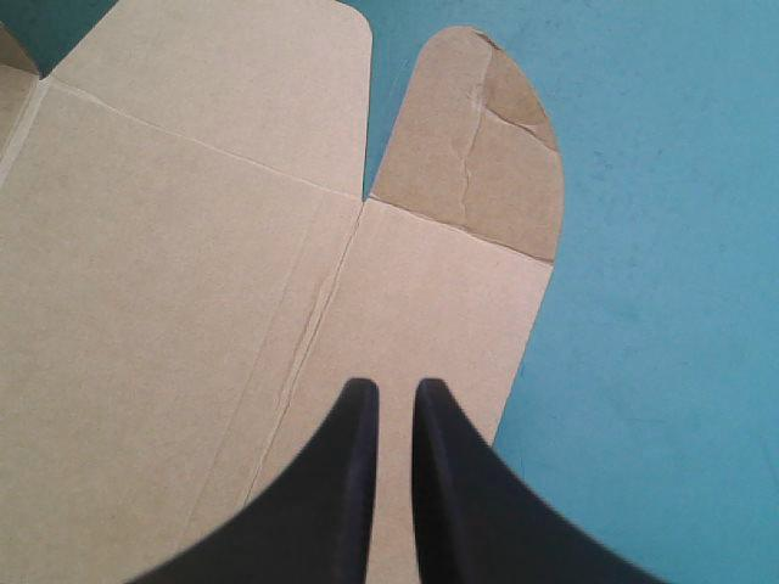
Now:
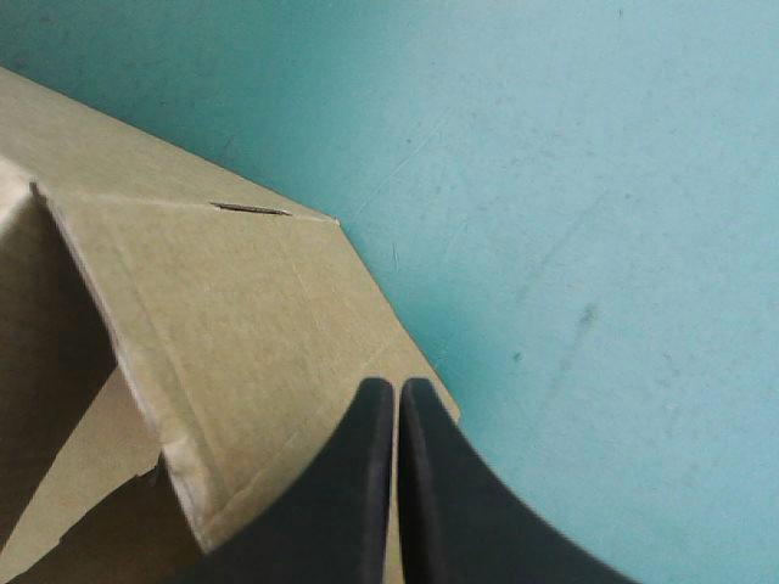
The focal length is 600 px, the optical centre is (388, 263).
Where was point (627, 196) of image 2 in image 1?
[545, 22]
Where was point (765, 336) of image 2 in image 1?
[682, 125]
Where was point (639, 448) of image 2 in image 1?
[582, 237]
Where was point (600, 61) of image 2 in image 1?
out of view
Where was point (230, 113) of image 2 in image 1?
out of view
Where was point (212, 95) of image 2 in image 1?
out of view
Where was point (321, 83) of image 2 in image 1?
out of view
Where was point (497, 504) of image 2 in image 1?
on the gripper
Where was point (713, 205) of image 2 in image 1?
[621, 20]
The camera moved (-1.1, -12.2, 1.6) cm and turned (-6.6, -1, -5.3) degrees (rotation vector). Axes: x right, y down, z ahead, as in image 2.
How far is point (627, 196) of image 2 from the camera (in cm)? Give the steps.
Match in image 1: (545, 22)
Lens distortion: small
With the camera's turn undone = (545, 22) rotated by (6.6, 1, 5.3) degrees = (591, -47)
Disparity in y = -47 - 196 = -243 px
Pixels from centre = -47 - 263 = -310 px
Depth = (focal length · move down - pixels from centre · move ahead) / disparity = (600 · (-12.2) - (-310) · 1.6) / (-243) = (-7320 - (-496)) / (-243) = -6824 / (-243) = 28.1 cm
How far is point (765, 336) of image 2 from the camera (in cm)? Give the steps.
Match in image 1: (682, 125)
Lens distortion: small
With the camera's turn undone = (682, 125) rotated by (6.6, 1, 5.3) degrees = (720, 78)
Disparity in y = 78 - 336 = -258 px
Pixels from centre = 78 - 263 = -185 px
Depth = (focal length · move down - pixels from centre · move ahead) / disparity = (600 · (-12.2) - (-185) · 1.6) / (-258) = (-7320 - (-296)) / (-258) = -7024 / (-258) = 27.2 cm
